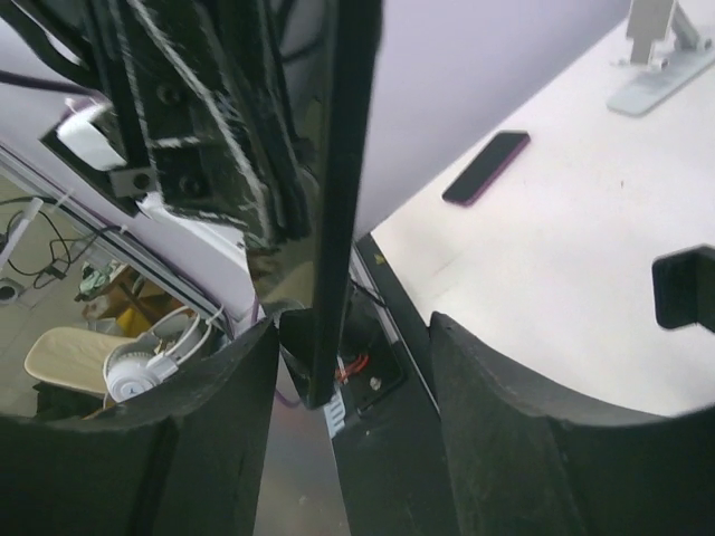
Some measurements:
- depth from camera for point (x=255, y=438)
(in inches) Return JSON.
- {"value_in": 4.5}
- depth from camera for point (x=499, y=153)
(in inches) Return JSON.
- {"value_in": 25.9}
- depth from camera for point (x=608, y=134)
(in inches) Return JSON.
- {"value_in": 21.4}
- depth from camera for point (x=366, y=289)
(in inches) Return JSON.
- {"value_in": 25.6}
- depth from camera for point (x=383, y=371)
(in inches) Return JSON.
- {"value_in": 20.2}
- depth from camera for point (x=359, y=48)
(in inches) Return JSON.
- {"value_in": 2.8}
